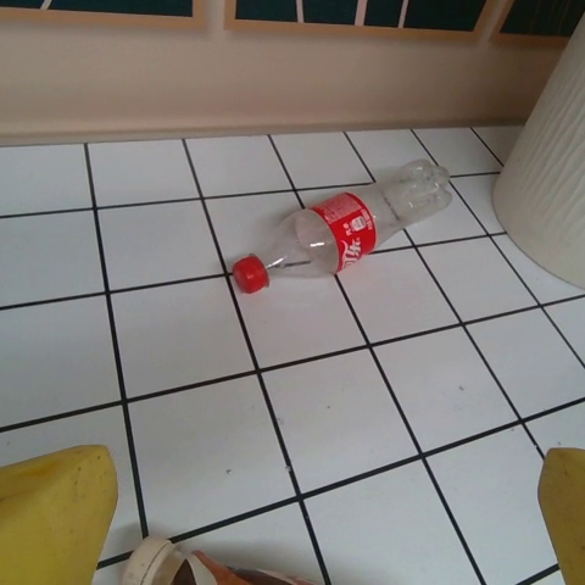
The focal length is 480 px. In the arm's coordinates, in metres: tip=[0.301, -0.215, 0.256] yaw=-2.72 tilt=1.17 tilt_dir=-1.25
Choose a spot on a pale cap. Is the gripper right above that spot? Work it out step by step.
Pale cap: at (155, 560)
Going straight down, the gripper lands: below the image
Gap right in the image ≈ -0.045 m
Gap up in the image ≈ 0.024 m
Image right, in the arm's axes = (cos(yaw), sin(yaw)) = (cos(-2.72), sin(-2.72)) = (-0.912, -0.409)
Image up, in the arm's axes = (-sin(yaw), cos(yaw)) = (0.409, -0.912)
Move = gap right × image right + gap up × image up = -0.045 × (-0.912, -0.409) + 0.024 × (0.409, -0.912) = (0.051, -0.003) m
New position = tip + move = (0.301, -0.215) + (0.051, -0.003) = (0.352, -0.218) m
Distance to move = √(0.051² + (-0.003)²) = 0.051 m
Lined up (within 0.02 m)? 0.051 ≥ 0.02, so no
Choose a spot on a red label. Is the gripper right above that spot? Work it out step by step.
Red label: at (347, 233)
Going straight down, the gripper lands: below the image
Gap right in the image ≈ 0.064 m
Gap up in the image ≈ 0.279 m
Image right, in the arm's axes = (cos(yaw), sin(yaw)) = (cos(-2.72), sin(-2.72)) = (-0.912, -0.409)
Image up, in the arm's axes = (-sin(yaw), cos(yaw)) = (0.409, -0.912)
Move = gap right × image right + gap up × image up = 0.064 × (-0.912, -0.409) + 0.279 × (0.409, -0.912) = (0.056, -0.281) m
New position = tip + move = (0.301, -0.215) + (0.056, -0.281) = (0.357, -0.496) m
Distance to move = √(0.056² + (-0.281)²) = 0.287 m
Lined up (within 0.02 m)? 0.287 ≥ 0.02, so no
